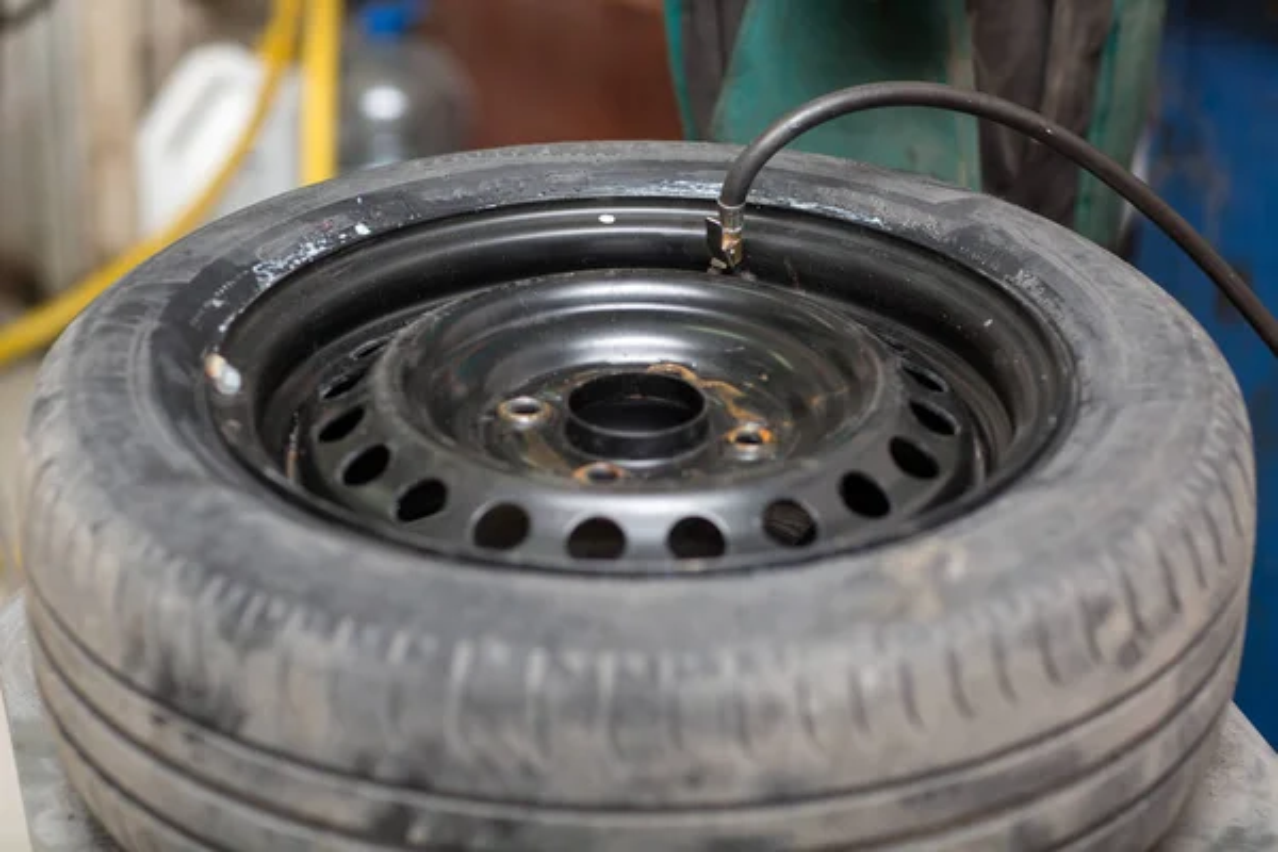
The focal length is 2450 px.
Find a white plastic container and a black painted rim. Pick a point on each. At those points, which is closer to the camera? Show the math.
White plastic container: pixel (211, 135), depth ≈ 270.5 cm
Black painted rim: pixel (612, 326), depth ≈ 116.1 cm
Comparison: 116.1 < 270.5
Answer: black painted rim
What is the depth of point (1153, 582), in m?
0.91
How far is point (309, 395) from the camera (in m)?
1.12
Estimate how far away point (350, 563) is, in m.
0.90
